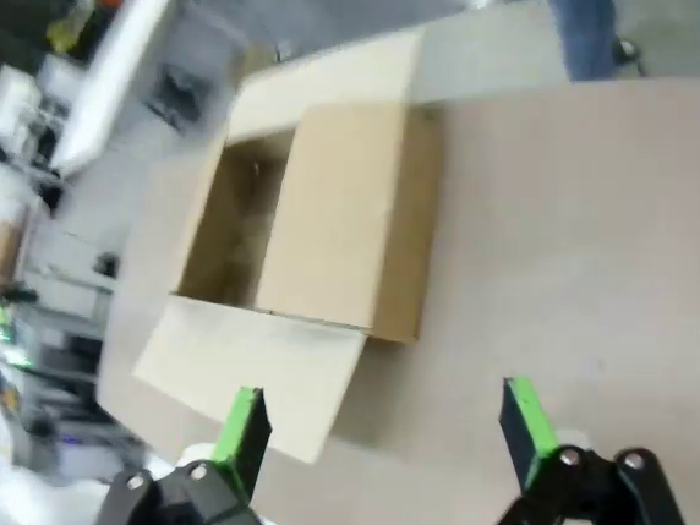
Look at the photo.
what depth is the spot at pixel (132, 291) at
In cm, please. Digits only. 87.4
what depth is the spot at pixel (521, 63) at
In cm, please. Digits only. 144.2
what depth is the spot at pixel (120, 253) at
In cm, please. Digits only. 268.8
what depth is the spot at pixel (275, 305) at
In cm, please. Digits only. 43.3
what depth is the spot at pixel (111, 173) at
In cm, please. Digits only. 318.4
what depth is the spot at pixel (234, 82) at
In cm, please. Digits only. 216.0
